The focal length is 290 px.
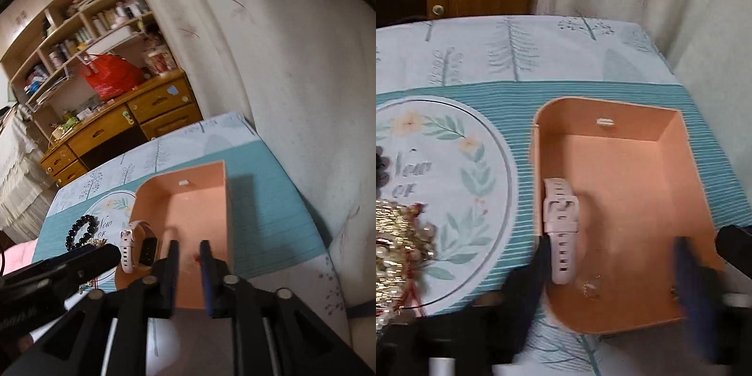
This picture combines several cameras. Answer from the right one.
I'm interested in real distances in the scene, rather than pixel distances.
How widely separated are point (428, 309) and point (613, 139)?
21.9cm

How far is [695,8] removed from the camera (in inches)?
14.08

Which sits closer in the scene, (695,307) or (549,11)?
(695,307)

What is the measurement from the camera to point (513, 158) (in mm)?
251

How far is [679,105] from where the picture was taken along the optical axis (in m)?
0.331

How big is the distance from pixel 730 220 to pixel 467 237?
24.3 cm

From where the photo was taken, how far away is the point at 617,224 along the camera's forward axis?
0.236 metres

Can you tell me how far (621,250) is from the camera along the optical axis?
22.6 cm

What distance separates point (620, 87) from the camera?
12.74 inches

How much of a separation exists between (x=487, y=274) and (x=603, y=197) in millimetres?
114

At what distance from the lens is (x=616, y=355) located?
185 mm

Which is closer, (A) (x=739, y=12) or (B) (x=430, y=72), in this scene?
(A) (x=739, y=12)

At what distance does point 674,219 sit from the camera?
247 mm

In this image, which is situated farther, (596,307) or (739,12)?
(739,12)

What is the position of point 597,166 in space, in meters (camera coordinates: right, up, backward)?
(0.030, 0.019, -0.260)

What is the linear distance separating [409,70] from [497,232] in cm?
21.6

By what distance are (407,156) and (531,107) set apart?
0.131 m

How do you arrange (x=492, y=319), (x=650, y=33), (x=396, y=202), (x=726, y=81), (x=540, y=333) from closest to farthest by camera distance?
(x=492, y=319), (x=540, y=333), (x=396, y=202), (x=726, y=81), (x=650, y=33)

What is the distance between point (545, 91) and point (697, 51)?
19.9cm

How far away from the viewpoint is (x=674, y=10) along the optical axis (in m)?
0.376

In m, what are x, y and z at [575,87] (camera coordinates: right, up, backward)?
(0.011, 0.110, -0.309)

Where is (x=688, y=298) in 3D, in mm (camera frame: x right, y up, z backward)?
(42, -40, -91)

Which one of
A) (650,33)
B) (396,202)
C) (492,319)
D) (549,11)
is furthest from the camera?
(549,11)
